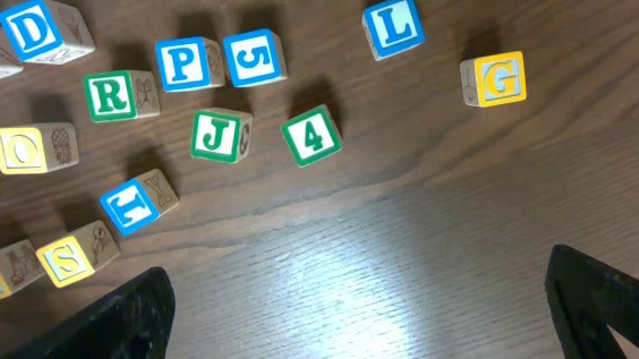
Question: Would pushing the wooden block at 37,150 toward the gripper mean moving it rightward in the camera's view?
Answer: Yes

Question: From the camera's view, which side of the gripper, left or right, is opposite the side the wooden block at 37,150 is on?
Answer: Right

Question: In pixel coordinates with the origin at the top-left and y increasing downward, which has the larger y value: the wooden block at 37,150 or the green-faced cube at 120,91?
Answer: The wooden block

